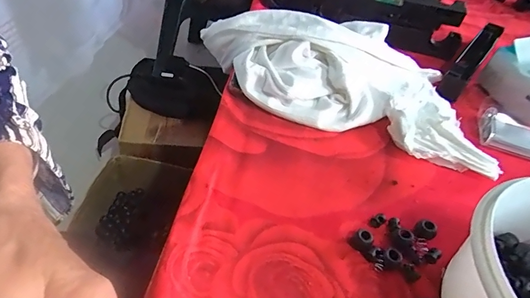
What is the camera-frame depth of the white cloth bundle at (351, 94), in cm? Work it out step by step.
Edges: (203, 32), (500, 173)
Physical span across the line of sight ≈ 33.8 cm
Span in the image = √((500 − 203)² + (173 − 32)²) = 329 px
Focal length ≈ 380 px
Distance = focal length × physical span ÷ span in the image = 380 × 33.8 ÷ 329 = 39.0 cm
